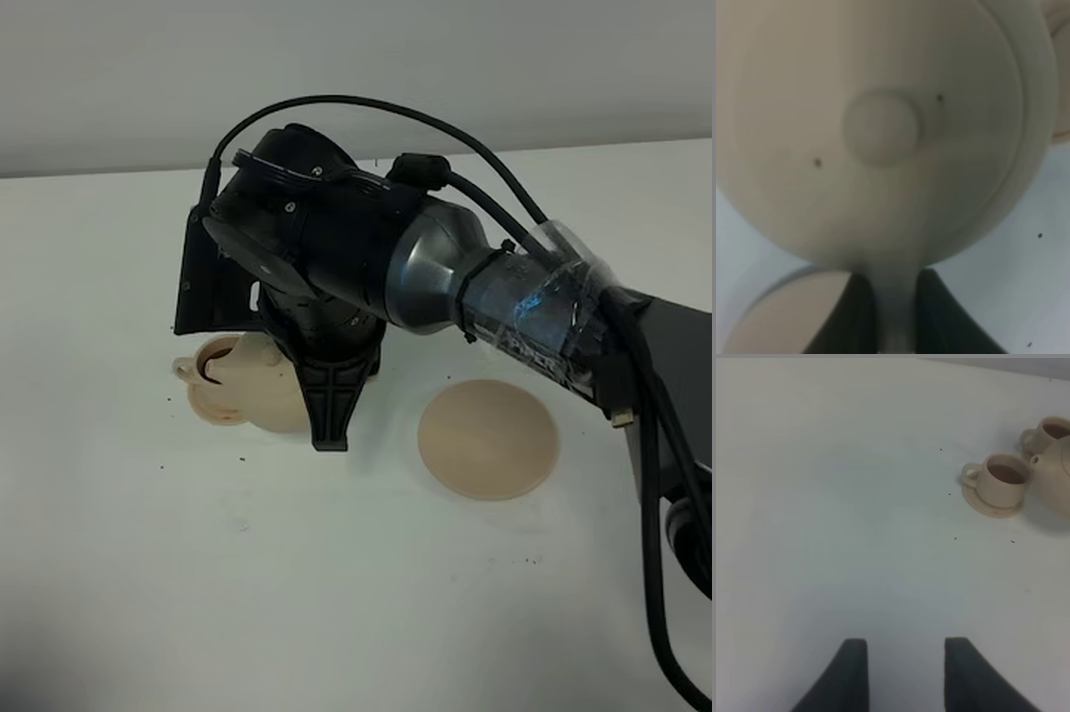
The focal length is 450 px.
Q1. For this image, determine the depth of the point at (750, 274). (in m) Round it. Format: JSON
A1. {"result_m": 0.21}

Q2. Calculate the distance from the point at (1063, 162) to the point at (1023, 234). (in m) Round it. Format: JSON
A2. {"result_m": 0.05}

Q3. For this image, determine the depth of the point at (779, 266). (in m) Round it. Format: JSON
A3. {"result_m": 0.21}

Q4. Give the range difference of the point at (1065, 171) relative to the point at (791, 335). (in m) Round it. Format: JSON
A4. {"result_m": 0.03}

